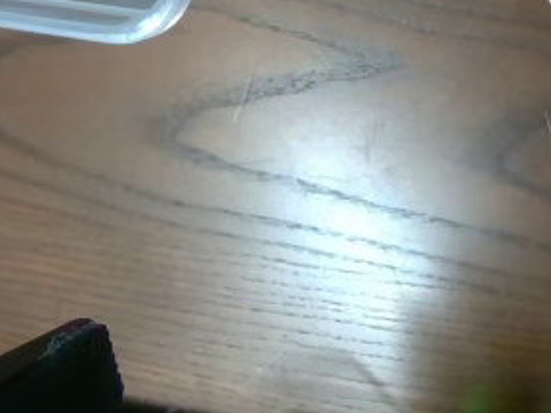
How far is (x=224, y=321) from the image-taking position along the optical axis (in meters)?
0.327

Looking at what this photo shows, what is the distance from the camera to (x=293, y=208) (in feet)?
0.941

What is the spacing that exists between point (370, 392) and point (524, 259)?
0.348 ft

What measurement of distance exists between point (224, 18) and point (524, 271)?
164 millimetres

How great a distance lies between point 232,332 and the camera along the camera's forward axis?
0.329 meters

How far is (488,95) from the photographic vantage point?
237mm

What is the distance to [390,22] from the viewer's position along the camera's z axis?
0.237 metres

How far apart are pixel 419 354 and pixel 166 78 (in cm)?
16.9

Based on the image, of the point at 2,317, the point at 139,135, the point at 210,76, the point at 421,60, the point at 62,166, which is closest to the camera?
the point at 421,60

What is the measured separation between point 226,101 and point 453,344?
0.150m

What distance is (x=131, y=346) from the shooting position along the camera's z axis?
35.2cm

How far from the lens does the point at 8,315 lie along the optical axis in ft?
1.203

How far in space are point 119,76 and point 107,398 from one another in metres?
0.200

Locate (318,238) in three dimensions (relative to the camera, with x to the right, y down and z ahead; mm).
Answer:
(20, 14, 290)

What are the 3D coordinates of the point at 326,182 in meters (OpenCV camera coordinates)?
(0.023, -0.010, 0.276)

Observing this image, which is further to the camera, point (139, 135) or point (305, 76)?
point (139, 135)

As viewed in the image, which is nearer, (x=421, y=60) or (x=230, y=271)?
(x=421, y=60)

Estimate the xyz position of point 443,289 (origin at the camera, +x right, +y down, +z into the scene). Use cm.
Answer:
(7.5, 3.7, 28.2)

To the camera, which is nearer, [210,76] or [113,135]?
[210,76]

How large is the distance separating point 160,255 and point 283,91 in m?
0.105

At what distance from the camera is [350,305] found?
11.85 inches

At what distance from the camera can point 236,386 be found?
1.130ft

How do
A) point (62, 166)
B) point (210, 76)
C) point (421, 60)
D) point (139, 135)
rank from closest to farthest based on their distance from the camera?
point (421, 60) → point (210, 76) → point (139, 135) → point (62, 166)
